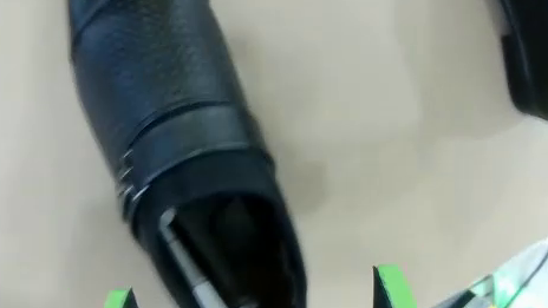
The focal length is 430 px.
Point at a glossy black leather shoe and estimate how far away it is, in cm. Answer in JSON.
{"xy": [177, 131], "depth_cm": 18.4}
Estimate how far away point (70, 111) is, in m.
0.248
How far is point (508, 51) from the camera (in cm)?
30.3
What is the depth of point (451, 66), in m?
0.300
